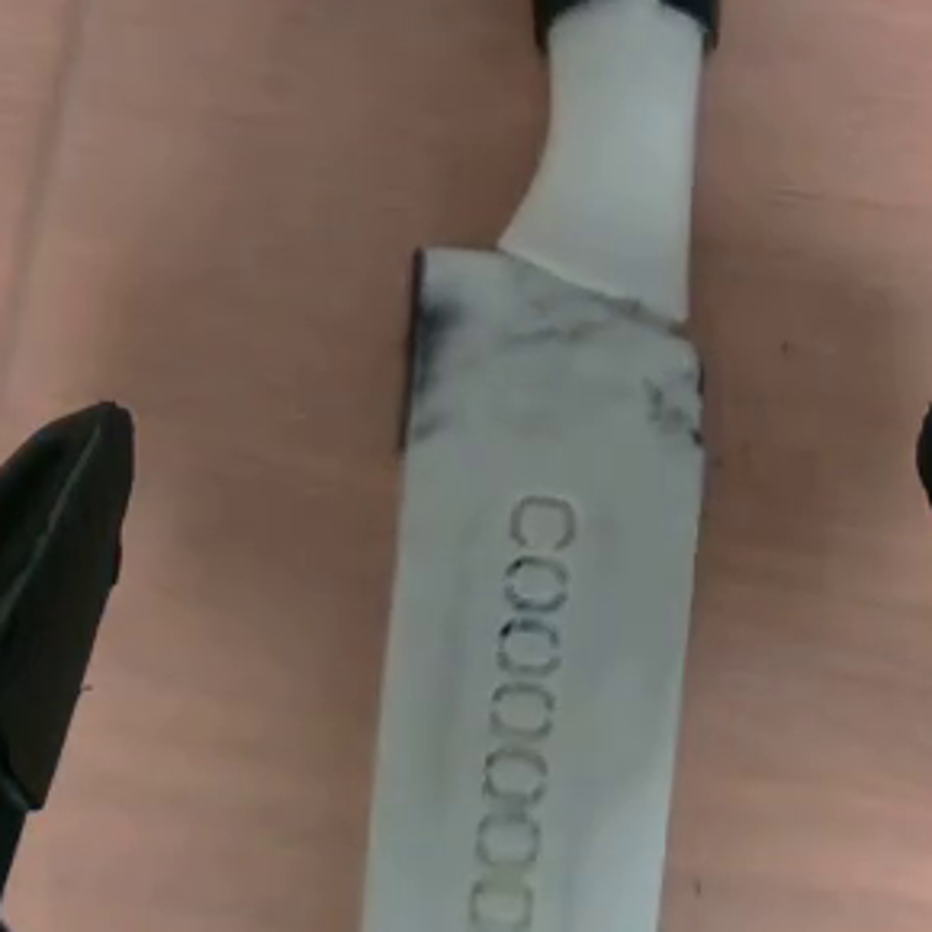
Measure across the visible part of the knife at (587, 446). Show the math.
Actual span ≈ 4.1 cm
Edge pixels: (402, 431), (703, 456)
Apparent span = sqrt((703 - 402)^2 + (456 - 431)^2) = 302 px
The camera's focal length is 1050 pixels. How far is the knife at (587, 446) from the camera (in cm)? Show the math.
Distance from the camera = focal length * actual span / apparent span = 1050 * 4.1 / 302 = 14.3 cm
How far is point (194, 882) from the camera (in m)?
0.17
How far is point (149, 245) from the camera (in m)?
0.18
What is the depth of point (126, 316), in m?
0.18
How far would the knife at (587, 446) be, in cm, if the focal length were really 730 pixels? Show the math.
Distance from the camera = focal length * actual span / apparent span = 730 * 4.1 / 302 = 9.9 cm
